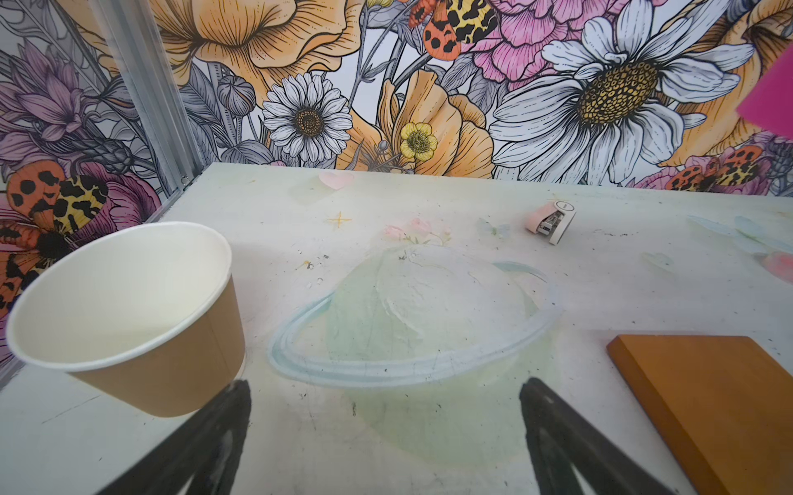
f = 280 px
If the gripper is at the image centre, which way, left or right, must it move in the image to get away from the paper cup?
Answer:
right
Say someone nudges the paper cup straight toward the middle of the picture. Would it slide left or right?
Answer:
right
